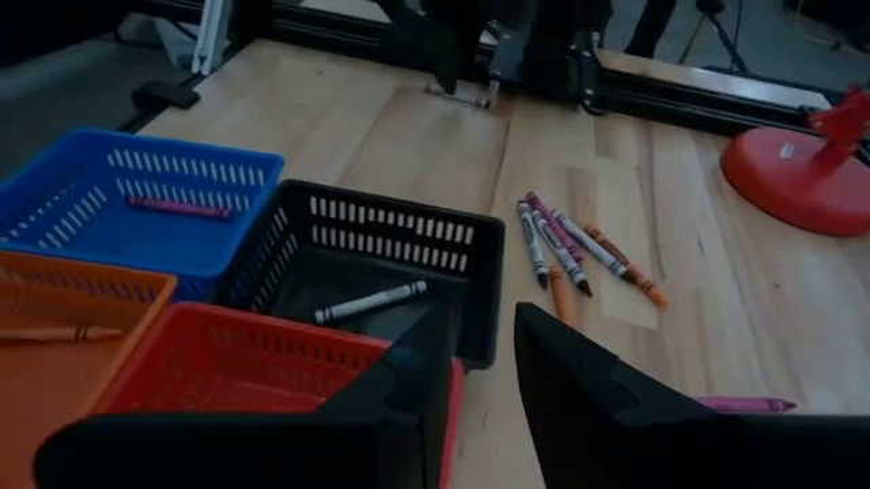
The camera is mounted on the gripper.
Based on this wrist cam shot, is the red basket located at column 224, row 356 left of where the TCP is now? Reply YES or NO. YES
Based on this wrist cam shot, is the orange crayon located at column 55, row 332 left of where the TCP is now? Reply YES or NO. YES
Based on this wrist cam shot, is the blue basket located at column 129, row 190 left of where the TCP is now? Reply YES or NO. YES
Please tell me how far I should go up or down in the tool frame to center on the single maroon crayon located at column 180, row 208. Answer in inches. down: 1.4 in
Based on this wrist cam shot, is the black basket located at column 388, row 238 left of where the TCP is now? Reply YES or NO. YES
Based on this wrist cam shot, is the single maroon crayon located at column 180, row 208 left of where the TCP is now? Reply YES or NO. YES
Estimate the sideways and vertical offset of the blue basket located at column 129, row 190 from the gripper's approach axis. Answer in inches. left: 9.8 in; down: 0.9 in
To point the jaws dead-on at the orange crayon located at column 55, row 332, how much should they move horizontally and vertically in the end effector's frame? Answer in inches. left: 9.2 in; down: 3.2 in
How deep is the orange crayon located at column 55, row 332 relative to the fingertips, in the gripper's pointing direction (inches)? 4.9 in
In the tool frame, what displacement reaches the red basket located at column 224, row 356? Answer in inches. left: 5.1 in; down: 3.4 in; forward: 4.3 in
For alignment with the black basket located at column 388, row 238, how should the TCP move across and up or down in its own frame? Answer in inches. left: 1.9 in; down: 1.9 in
